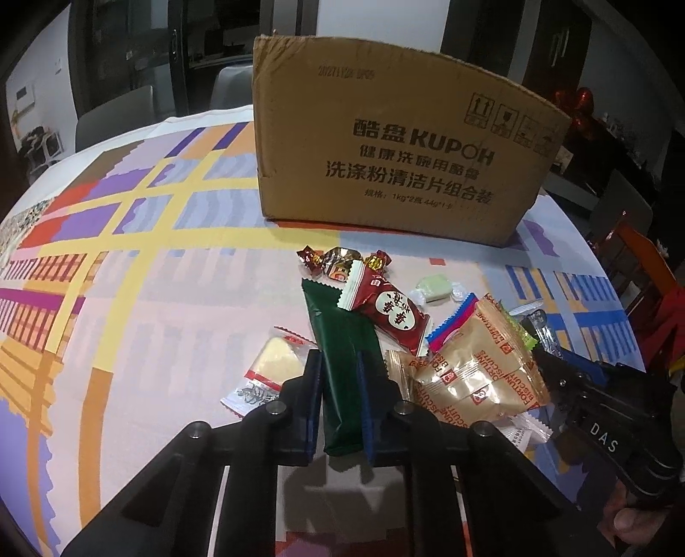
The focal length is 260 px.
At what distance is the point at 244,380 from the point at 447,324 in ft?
0.395

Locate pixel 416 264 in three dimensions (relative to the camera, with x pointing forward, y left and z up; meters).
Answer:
(0.199, -0.061, 0.021)

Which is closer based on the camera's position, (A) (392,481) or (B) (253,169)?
(A) (392,481)

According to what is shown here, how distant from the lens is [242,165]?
27.6 cm

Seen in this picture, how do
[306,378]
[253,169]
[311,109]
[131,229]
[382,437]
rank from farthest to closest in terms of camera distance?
[253,169] → [131,229] → [311,109] → [306,378] → [382,437]

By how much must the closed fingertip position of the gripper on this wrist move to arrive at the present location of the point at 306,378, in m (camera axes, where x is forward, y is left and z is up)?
(-0.035, 0.012, 0.002)

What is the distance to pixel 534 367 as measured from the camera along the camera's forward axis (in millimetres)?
99

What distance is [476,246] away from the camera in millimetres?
221

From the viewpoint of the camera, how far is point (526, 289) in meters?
0.197

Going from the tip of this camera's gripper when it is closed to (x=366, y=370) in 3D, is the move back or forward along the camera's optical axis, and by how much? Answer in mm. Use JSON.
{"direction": "back", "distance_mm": 30}

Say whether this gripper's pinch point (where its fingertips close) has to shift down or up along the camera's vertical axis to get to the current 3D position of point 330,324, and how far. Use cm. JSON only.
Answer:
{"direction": "up", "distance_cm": 1.8}

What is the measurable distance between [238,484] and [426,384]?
97 mm

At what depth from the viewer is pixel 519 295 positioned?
7.55 inches

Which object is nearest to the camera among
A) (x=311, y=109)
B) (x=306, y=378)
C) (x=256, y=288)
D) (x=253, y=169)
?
(x=306, y=378)

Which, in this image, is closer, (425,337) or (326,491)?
(326,491)

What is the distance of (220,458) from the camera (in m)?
0.061

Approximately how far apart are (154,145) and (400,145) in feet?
1.506

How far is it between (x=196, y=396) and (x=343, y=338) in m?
0.091

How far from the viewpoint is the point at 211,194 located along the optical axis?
0.776ft

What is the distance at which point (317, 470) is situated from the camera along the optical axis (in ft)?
0.362

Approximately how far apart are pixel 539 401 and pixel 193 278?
0.227 meters

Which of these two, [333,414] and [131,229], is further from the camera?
[131,229]

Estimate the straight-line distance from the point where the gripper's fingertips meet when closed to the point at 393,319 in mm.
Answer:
39

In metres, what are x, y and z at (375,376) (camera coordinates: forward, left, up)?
(0.097, -0.014, -0.033)

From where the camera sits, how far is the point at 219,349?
144 mm

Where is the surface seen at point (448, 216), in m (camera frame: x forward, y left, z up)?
(0.199, -0.090, 0.062)

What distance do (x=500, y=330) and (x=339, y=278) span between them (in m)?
0.108
